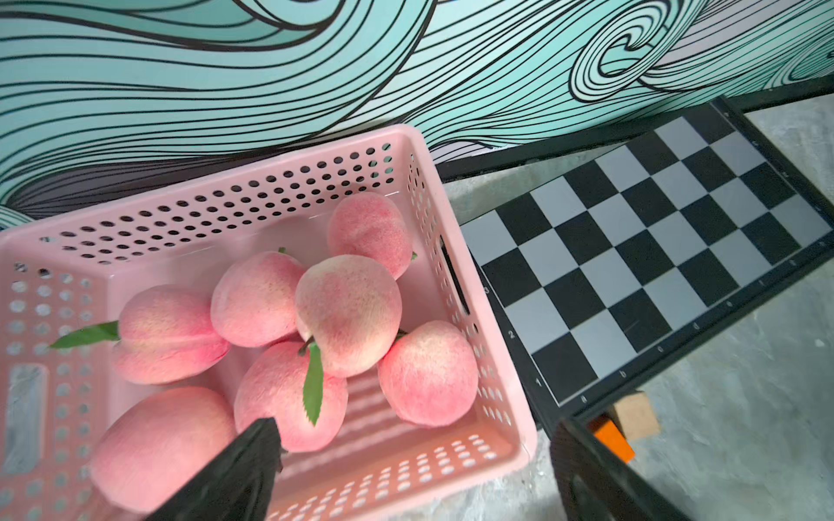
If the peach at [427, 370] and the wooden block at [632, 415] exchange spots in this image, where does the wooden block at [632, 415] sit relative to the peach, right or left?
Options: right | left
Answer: left
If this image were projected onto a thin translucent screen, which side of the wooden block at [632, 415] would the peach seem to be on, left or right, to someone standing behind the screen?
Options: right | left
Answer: right
